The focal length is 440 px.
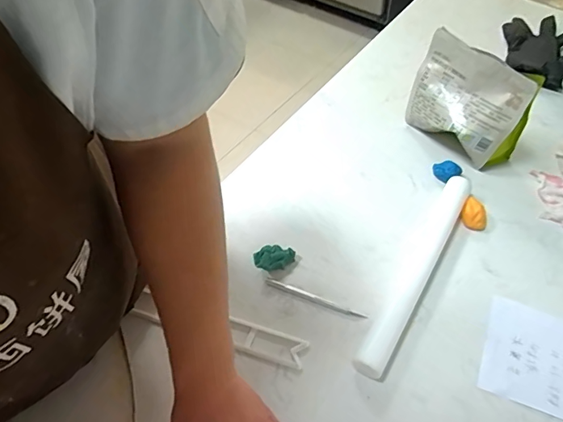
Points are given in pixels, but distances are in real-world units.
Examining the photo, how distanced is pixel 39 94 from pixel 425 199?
564 millimetres

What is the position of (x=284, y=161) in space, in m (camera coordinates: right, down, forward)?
(0.005, -0.079, 0.710)

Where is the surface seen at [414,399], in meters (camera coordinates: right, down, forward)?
(0.150, 0.212, 0.479)

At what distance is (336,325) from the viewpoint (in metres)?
0.538

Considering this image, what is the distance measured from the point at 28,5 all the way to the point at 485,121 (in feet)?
2.005

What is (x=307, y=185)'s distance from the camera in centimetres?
68.4

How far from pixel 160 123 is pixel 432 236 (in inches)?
17.65

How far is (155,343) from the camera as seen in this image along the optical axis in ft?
1.743

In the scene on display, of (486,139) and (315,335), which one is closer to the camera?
(315,335)

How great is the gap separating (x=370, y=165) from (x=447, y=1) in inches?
25.60

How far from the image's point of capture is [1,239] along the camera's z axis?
9.16 inches

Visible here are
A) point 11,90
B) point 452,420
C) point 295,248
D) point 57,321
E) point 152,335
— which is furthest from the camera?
point 295,248

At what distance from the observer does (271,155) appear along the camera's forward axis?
2.334ft

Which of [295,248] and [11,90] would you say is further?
[295,248]

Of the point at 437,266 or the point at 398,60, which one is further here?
the point at 398,60

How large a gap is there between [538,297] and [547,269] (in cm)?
5.2

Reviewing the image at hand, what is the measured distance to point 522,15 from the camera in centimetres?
103.0

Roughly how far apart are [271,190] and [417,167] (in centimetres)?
24.3

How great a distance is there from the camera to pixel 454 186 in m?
0.655

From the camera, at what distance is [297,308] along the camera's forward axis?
1.803 ft

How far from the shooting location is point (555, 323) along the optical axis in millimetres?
526

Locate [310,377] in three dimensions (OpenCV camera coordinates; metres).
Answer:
(0.033, 0.192, 0.498)

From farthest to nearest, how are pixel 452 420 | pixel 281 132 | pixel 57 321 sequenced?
pixel 281 132, pixel 452 420, pixel 57 321
